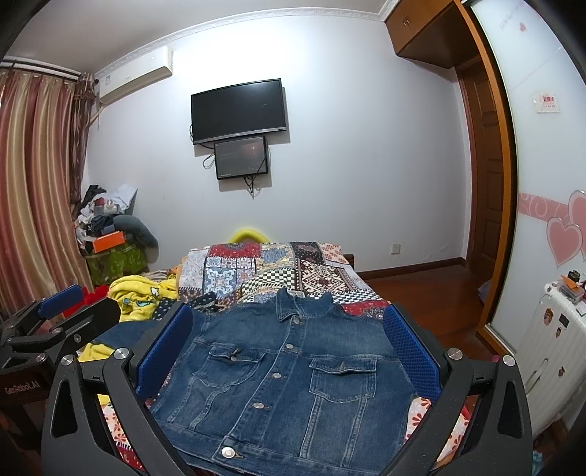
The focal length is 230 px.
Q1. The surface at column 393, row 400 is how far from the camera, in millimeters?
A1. 250

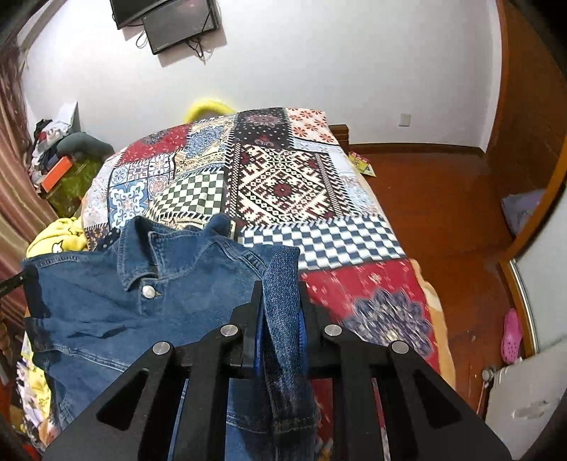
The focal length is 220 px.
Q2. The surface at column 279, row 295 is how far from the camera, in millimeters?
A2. 102

